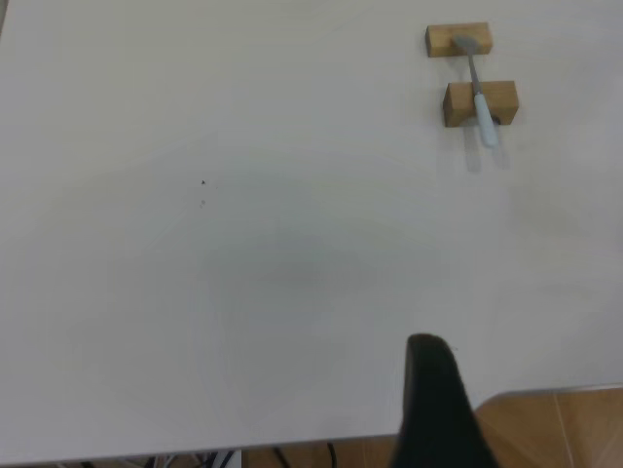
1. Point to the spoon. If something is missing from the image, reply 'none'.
(479, 93)
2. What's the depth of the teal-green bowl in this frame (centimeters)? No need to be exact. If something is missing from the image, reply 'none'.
none
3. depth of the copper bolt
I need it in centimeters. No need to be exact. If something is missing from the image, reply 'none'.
none
